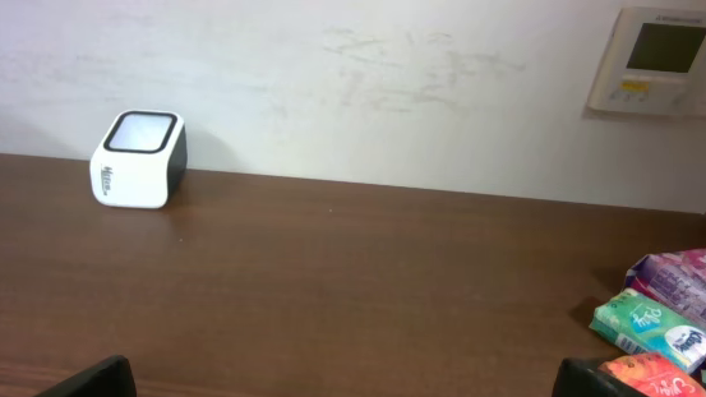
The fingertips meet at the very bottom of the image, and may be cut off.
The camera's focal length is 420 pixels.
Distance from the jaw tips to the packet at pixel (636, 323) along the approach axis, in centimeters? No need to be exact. ~22cm.
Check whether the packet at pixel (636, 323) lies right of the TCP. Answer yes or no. Yes.
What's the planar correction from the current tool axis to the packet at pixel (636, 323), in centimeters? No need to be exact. 26cm right / 15cm down.
